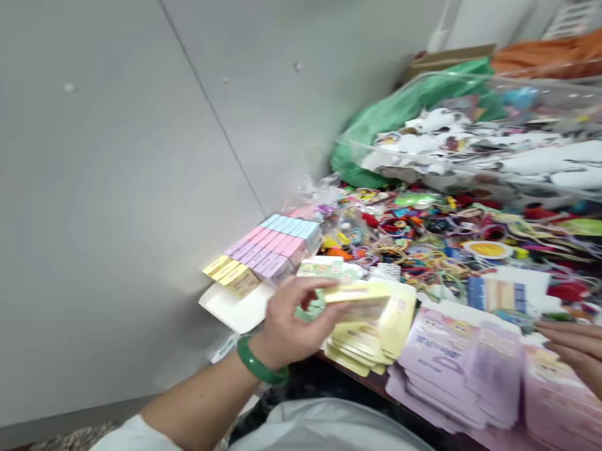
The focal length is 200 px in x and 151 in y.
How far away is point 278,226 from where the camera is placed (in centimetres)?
47.8

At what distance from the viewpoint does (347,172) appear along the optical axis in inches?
26.17

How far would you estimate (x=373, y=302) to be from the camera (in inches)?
8.56

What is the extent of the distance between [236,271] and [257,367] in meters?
0.220

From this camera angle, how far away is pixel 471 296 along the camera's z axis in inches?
14.39

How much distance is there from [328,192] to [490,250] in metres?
0.368

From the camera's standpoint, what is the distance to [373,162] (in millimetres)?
566

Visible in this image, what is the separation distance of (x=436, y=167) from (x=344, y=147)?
10.63 inches

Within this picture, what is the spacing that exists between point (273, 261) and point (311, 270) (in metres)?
0.085

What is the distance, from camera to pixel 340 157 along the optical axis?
2.179 ft

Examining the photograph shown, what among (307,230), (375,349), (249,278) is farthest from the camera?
(307,230)

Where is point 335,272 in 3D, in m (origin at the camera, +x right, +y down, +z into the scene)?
(0.064, 0.123, 0.402)

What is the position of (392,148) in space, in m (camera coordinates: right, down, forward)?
(0.224, -0.259, 0.563)

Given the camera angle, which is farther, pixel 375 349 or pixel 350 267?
pixel 350 267

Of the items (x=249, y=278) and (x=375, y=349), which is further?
(x=249, y=278)

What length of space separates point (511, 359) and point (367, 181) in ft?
1.749

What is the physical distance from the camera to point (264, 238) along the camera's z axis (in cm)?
45.1

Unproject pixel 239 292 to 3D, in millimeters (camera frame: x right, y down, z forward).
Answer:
(-129, 189, 388)

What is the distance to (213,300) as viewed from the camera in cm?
38.7

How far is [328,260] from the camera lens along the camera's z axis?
1.418ft

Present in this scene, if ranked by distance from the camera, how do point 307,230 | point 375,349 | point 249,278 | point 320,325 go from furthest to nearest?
point 307,230
point 249,278
point 375,349
point 320,325

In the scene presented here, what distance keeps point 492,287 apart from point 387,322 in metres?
0.188
